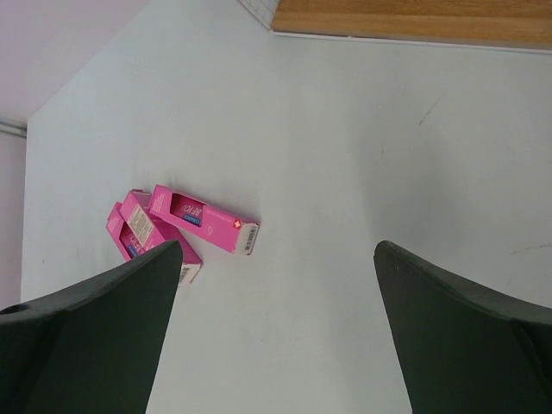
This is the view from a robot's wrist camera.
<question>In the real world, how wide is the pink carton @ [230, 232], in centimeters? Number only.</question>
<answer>3.9</answer>
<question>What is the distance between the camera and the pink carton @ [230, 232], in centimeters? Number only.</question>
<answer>35.6</answer>
